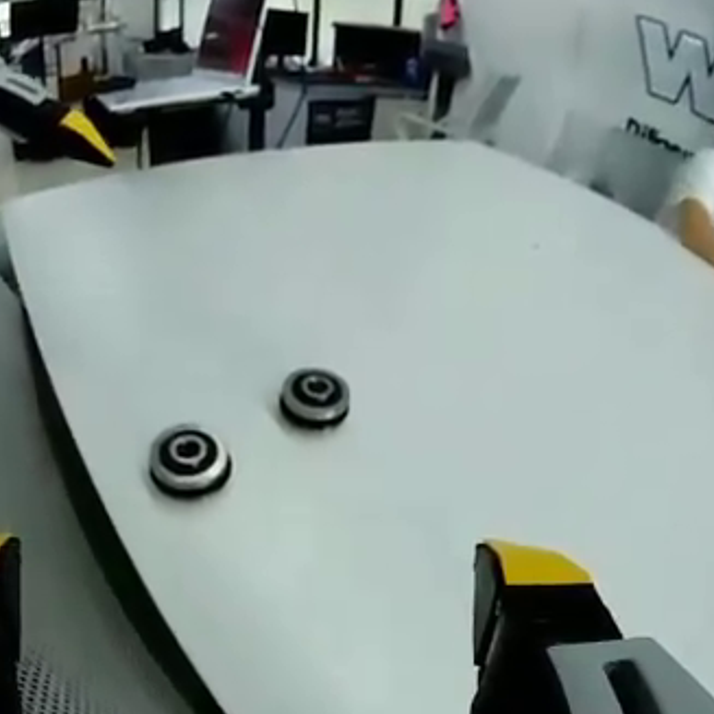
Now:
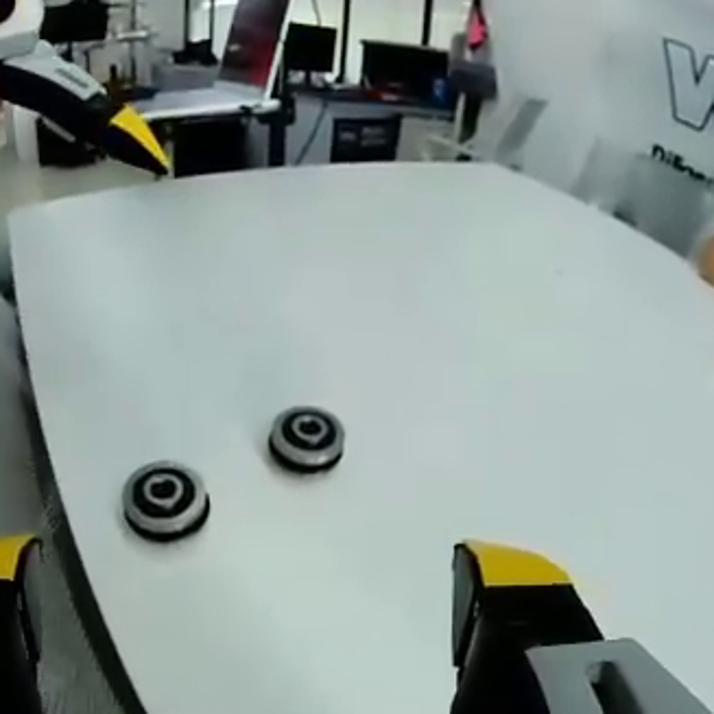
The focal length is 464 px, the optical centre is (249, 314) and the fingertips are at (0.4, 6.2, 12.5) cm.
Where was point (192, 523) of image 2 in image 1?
[216, 480]
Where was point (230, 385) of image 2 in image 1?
[232, 352]
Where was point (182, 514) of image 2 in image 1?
[206, 471]
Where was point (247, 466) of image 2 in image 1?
[260, 425]
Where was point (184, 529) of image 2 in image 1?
[209, 486]
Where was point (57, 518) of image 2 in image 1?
[83, 484]
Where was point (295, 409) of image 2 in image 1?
[302, 371]
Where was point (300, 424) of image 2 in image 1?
[308, 384]
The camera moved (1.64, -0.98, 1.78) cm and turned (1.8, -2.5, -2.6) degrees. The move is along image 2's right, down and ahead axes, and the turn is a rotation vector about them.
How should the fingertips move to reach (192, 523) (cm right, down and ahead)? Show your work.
Match in image 1: (216, 480)
Lens distortion: too large to triangulate
Estimated depth ~ 20.3 cm
Right of the camera ~ -2.7 cm
Down from the camera ~ 9.9 cm
Offset = (right, down, depth) - fingertips = (-2.7, 9.9, 20.3) - (0.4, 6.2, 12.5) = (-3.1, 3.7, 7.8) cm
Between the fingers? no
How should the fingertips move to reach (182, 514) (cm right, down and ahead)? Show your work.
Match in image 1: (206, 471)
Lens distortion: too large to triangulate
Estimated depth ~ 20.3 cm
Right of the camera ~ -3.2 cm
Down from the camera ~ 9.4 cm
Offset = (right, down, depth) - fingertips = (-3.2, 9.4, 20.3) - (0.4, 6.2, 12.5) = (-3.6, 3.2, 7.8) cm
Between the fingers? no
